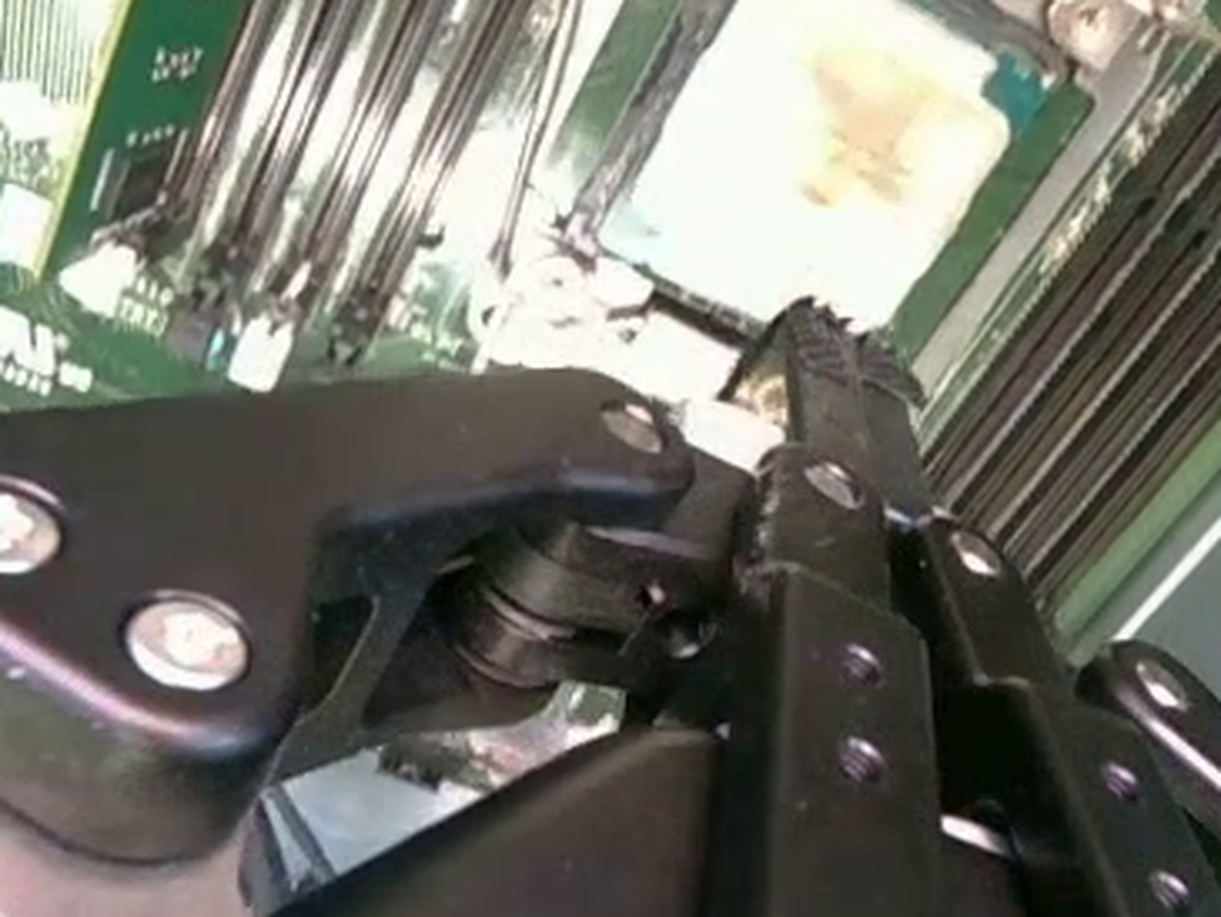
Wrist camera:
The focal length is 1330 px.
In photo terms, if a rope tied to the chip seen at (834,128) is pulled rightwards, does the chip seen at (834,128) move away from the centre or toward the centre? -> away from the centre
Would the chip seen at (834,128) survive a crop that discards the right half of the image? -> no
